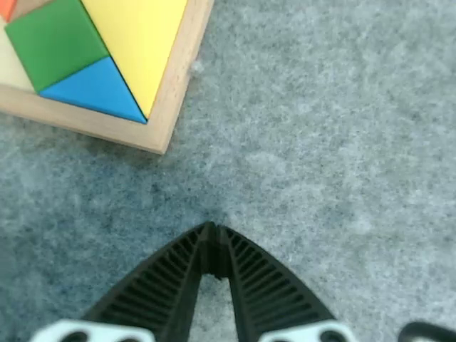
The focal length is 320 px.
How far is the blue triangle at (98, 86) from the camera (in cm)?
13.6
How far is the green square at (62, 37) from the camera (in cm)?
13.2
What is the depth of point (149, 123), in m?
0.130
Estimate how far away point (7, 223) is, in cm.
13.0
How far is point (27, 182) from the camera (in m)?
0.133
